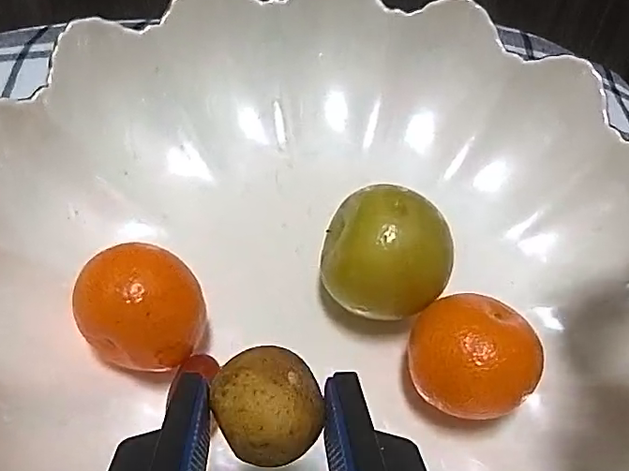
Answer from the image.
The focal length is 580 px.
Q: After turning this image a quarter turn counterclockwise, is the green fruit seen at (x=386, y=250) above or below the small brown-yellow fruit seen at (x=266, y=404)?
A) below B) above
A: B)
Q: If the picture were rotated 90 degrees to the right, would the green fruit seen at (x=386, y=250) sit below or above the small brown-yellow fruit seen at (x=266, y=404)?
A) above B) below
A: B)
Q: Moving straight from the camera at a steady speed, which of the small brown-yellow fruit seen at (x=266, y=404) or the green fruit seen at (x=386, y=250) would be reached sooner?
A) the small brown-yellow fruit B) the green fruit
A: A)
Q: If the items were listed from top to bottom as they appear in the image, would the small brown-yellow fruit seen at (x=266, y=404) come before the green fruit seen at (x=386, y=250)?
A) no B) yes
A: A)
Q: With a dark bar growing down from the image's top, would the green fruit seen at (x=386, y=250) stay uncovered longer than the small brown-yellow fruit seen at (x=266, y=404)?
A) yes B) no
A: B)
